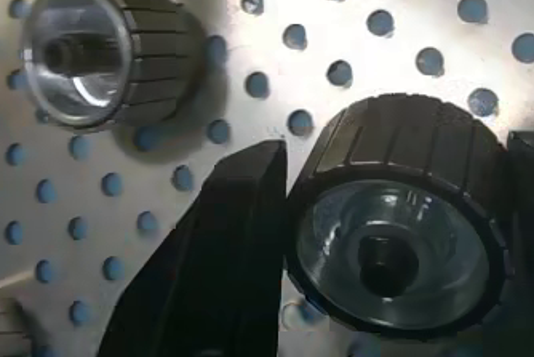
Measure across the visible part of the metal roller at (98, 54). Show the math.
Physical size ≈ 4.1 cm
Edges: (23, 54), (202, 54)
Size in the image = 202 − 23 = 179 px
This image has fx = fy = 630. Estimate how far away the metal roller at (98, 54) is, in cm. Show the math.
Depth = focal length × physical size / size in the image = 630 × 4.1 / 179 = 14.4 cm
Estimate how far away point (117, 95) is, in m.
0.138
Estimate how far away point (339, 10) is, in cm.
14.5
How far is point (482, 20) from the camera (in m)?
0.134
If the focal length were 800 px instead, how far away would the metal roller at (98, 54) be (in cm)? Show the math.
Depth = focal length × physical size / size in the image = 800 × 4.1 / 179 = 18.3 cm
